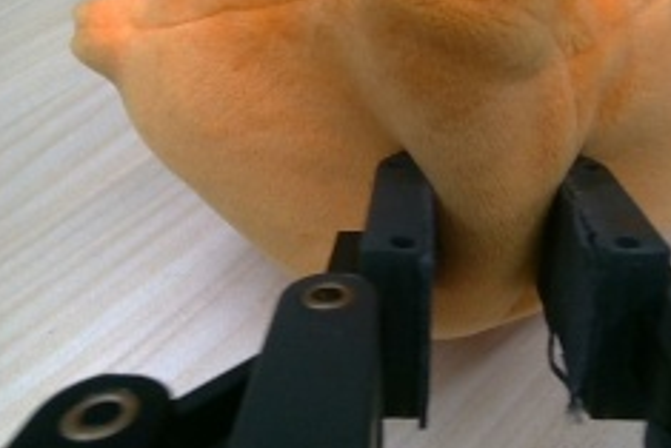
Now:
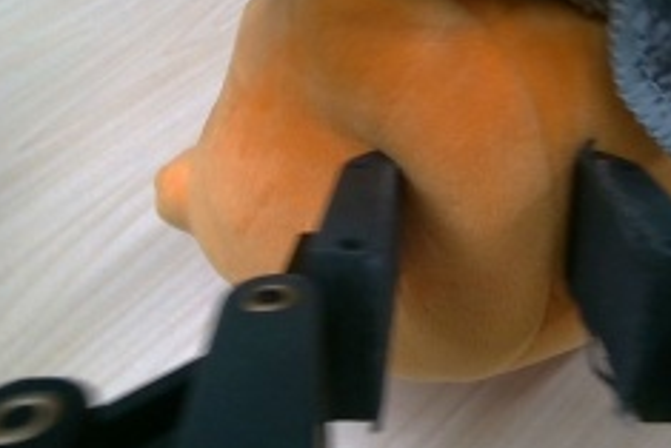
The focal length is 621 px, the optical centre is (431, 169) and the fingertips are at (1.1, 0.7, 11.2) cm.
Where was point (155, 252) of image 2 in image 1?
[84, 170]
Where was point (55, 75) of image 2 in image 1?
out of view
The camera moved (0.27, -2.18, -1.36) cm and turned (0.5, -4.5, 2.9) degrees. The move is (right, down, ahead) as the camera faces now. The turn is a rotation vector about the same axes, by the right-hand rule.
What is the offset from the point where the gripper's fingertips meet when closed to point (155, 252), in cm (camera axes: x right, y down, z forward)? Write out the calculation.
Match in image 1: (84, 170)
Lens distortion: small
Without the rotation = (84, 170) rotated by (-0.5, 4.5, -2.9) degrees = (146, 191)
Disparity in y = 191 - 252 = -61 px
Pixels from centre = 191 - 169 = 22 px
Depth = (focal length × move down - pixels from centre × move ahead) / disparity = (621 × (-2.18) - 22 × (-1.36)) / (-61) = (-1353.78 - (-29.92)) / (-61) = -1323.86 / (-61) = 21.7 cm
Right of the camera = (x - centre x) × depth / focal length = (155 - 431) × 21.7 / 621 = -9.6 cm
Down from the camera = (y - centre y) × depth / focal length = (252 - 169) × 21.7 / 621 = 2.9 cm
From the fingertips = (right, down, depth) - fingertips = (-9.6, 2.9, 21.7) - (1.1, 0.7, 11.2) = (-10.7, 2.2, 10.5) cm
Between the fingers? no
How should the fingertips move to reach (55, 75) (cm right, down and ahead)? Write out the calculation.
Match in image 1: out of view, so can't triangulate
Depth by eye ≈ 28.7 cm
Right of the camera = (x - centre x) × depth / focal length = (55 - 431) × 28.7 / 621 = -17.4 cm
Down from the camera = (y - centre y) × depth / focal length = (75 - 169) × 28.7 / 621 = -4.3 cm
From the fingertips = (right, down, depth) - fingertips = (-17.4, -4.3, 28.7) - (1.1, 0.7, 11.2) = (-18.5, -5.0, 17.5) cm
Between the fingers? no
